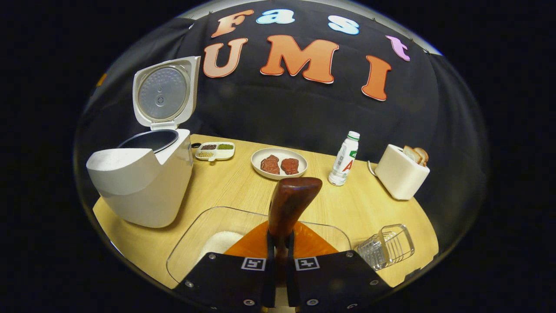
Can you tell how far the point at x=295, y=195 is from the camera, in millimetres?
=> 78
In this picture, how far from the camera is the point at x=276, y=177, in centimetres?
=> 43.0
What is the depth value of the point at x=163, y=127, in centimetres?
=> 31.8
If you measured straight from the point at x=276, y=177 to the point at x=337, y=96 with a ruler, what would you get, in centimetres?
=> 53.7
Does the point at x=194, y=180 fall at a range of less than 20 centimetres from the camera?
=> No.
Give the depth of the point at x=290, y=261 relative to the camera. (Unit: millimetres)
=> 67
